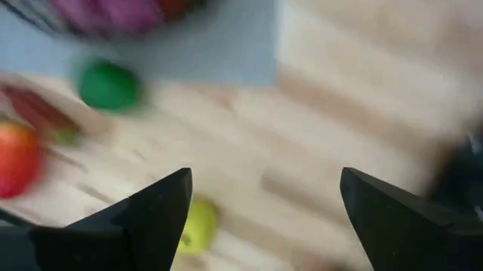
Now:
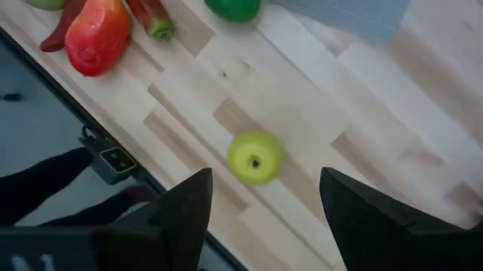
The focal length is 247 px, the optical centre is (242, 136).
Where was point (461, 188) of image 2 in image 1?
hidden
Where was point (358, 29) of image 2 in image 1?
[241, 78]
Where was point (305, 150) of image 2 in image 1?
[236, 200]
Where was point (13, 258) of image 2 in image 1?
on the gripper
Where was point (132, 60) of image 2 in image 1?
[54, 166]
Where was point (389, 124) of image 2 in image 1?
[301, 154]
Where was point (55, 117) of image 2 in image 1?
out of view
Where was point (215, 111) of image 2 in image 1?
hidden
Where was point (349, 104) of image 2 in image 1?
[259, 147]
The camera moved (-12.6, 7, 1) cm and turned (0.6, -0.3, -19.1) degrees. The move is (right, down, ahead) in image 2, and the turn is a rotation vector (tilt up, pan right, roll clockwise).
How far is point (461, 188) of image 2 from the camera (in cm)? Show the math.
In image 1: hidden, so can't triangulate
Depth by eye ≈ 31.9 cm
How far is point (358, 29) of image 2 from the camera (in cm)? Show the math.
In image 1: (241, 78)
Lens distortion: small
With the camera's turn undone = (241, 78) rotated by (-0.6, 0.3, 19.1) degrees = (261, 84)
Shift in x = 261 - 358 = -97 px
Pixels from centre = 261 - 242 = 19 px
Depth = (focal length · move right - pixels from centre · move ahead) / shift = (247 · (-12.6) - 19 · 1) / (-97) = (-3112.2 - 19) / (-97) = -3131.2 / (-97) = 32.3 cm
